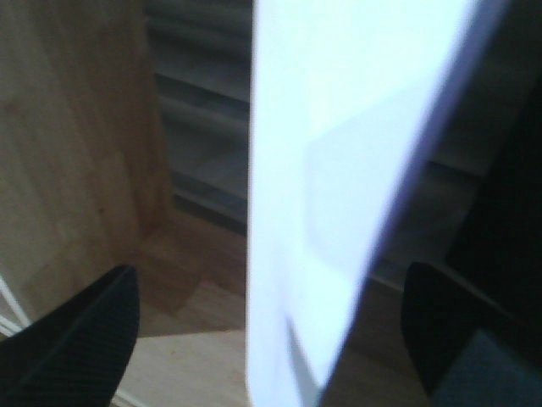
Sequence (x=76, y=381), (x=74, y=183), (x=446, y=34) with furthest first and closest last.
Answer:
(x=74, y=183) → (x=76, y=381) → (x=446, y=34)

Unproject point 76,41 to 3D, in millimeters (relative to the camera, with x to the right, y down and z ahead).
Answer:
(-214, -163, 467)

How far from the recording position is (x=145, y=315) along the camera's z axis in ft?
2.026

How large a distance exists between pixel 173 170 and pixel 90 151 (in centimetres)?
24.8

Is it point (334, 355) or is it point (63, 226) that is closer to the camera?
point (334, 355)

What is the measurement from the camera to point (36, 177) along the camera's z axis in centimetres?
48.3

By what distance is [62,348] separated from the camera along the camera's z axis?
0.074 meters

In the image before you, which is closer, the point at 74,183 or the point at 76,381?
the point at 76,381

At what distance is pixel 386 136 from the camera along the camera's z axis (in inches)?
3.08

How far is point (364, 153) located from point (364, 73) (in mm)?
16

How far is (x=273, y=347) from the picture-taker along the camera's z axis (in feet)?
0.602

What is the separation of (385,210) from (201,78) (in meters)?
0.610

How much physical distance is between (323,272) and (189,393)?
50.9 centimetres

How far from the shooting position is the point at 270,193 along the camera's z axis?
132 millimetres

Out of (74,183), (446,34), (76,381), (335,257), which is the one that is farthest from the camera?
(74,183)

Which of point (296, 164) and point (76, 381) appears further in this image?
point (296, 164)

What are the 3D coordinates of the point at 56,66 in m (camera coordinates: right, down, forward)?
(-0.230, -0.132, 0.455)

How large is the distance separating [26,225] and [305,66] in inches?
19.54

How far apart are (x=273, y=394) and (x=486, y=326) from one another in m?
0.152

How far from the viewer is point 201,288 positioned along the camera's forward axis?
0.654 m

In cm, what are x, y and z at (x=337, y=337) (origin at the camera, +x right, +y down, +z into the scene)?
(1.8, 3.9, 11.1)

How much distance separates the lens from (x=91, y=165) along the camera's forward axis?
21.82 inches

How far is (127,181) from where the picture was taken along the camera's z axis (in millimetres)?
631
